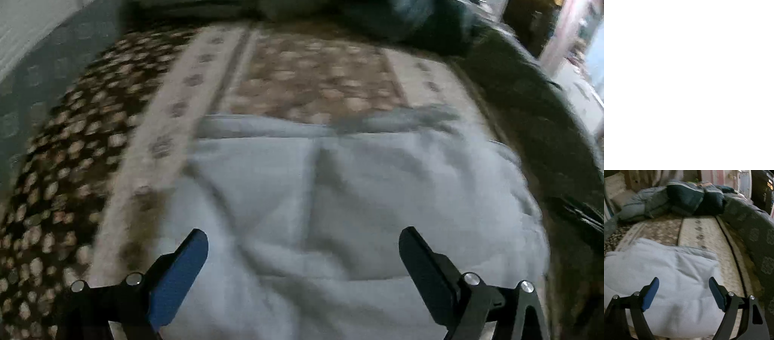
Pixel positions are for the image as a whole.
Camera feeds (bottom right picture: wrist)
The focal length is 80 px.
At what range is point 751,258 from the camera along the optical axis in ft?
1.06

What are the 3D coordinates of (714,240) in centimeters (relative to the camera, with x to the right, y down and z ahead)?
(15.4, -8.5, 46.0)

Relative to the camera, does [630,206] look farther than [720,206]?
Yes

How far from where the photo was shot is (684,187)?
55.9 centimetres

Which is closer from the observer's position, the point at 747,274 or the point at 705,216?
the point at 747,274

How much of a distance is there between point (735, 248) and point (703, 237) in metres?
0.21

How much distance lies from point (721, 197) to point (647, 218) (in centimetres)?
84.4

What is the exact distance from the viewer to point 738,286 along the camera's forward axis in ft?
0.89

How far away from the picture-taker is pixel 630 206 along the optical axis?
0.71 m

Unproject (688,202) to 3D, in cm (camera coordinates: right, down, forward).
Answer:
(0.6, -46.6, 60.6)

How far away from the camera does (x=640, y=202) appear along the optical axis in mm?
746

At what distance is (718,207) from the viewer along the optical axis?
0.62m

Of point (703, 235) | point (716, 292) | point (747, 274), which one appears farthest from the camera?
point (703, 235)

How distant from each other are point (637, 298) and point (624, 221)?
1.28m

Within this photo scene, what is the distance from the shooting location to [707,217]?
2.218 ft

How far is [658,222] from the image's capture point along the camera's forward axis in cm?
67.9

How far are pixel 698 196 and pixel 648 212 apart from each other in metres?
0.57
